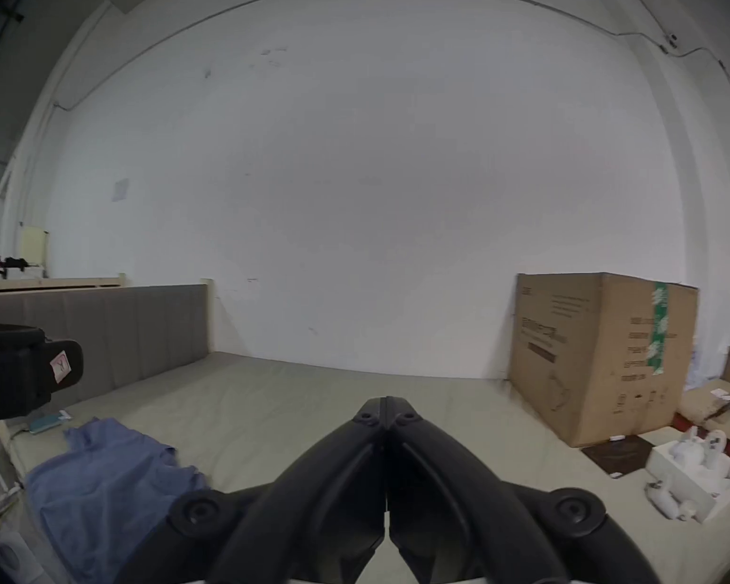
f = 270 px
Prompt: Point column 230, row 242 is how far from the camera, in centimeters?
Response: Roughly 127.3 cm.

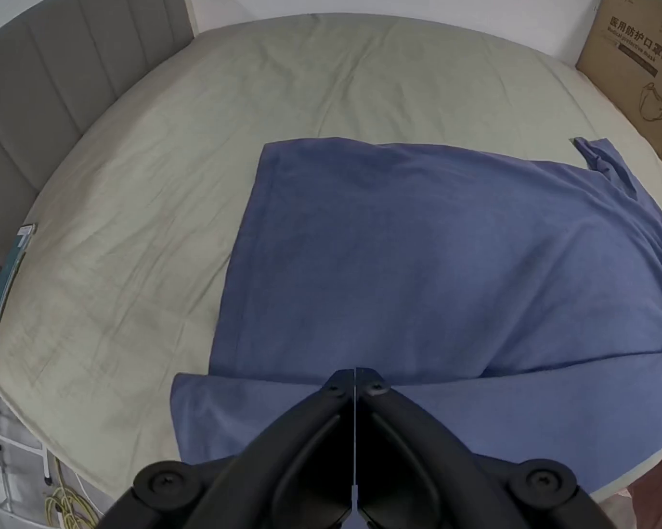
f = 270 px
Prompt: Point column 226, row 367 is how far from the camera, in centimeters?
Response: Roughly 17.2 cm.

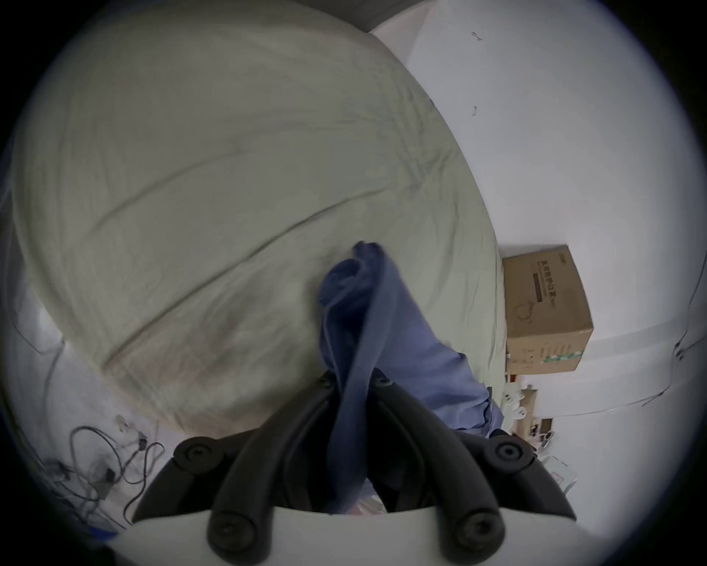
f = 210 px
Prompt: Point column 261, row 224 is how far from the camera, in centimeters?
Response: Roughly 10.3 cm.

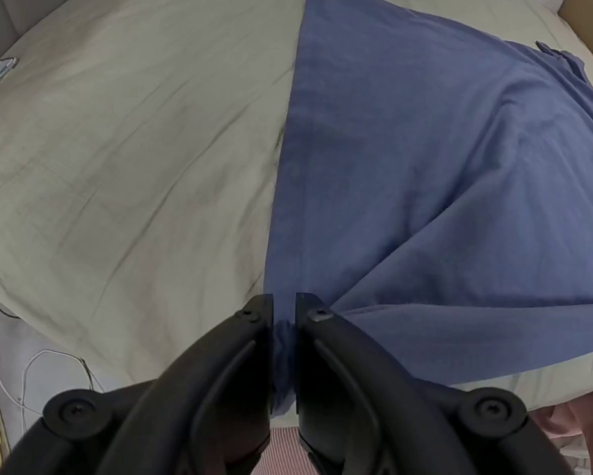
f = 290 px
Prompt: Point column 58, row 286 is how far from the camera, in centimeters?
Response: Roughly 14.2 cm.

